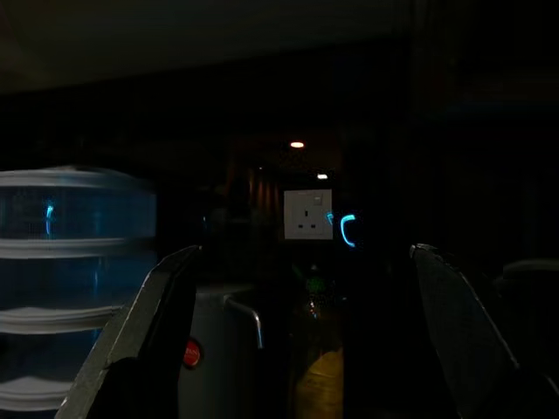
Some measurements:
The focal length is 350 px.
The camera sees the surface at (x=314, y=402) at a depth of 49.0cm.
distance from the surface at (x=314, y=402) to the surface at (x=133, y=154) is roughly 61.6cm
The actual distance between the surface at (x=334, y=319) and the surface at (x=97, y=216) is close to 40.1cm.
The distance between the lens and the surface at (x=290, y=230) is 61.9cm.
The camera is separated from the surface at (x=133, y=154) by 79.0cm.
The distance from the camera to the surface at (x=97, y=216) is 55.9cm.
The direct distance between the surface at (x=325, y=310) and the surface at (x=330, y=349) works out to 5.5cm.
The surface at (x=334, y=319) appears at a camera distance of 52.0cm.
